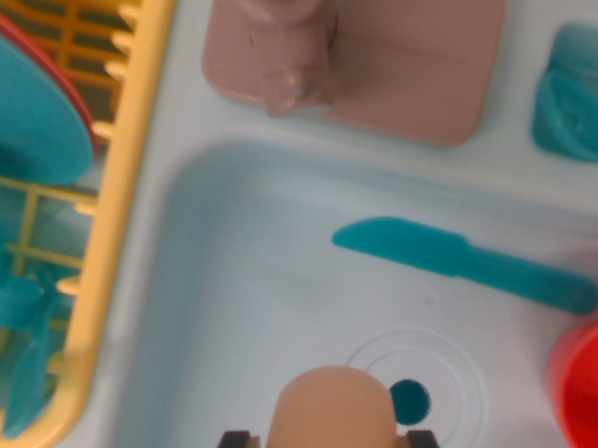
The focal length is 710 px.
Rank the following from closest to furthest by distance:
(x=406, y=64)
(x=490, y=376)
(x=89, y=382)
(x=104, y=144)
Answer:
(x=406, y=64), (x=89, y=382), (x=104, y=144), (x=490, y=376)

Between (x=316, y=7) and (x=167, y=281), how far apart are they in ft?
0.388

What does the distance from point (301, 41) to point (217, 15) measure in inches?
1.81

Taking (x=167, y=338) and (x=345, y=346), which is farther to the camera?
(x=345, y=346)

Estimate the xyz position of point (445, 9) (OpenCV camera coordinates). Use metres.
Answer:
(0.043, -0.062, 0.204)

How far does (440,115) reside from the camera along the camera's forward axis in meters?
0.206

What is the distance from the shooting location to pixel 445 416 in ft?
0.925

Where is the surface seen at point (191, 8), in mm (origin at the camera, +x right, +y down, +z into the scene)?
(-33, -67, 221)

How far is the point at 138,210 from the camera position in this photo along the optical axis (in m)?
0.223

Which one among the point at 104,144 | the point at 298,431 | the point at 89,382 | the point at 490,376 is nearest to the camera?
the point at 298,431

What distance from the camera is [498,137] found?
0.713ft

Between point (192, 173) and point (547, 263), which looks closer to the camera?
point (192, 173)

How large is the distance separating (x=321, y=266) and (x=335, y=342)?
31 mm

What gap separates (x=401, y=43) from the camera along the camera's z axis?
20.5cm

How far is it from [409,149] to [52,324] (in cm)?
14.3

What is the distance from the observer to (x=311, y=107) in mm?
173

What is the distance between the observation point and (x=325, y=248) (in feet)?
0.934

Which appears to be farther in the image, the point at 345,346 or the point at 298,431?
the point at 345,346

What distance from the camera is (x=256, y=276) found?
0.942 ft

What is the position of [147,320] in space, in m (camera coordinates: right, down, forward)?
(-0.050, 0.032, 0.236)

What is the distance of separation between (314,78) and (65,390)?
125 millimetres

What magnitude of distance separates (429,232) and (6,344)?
173mm

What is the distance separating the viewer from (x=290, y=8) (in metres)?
0.163
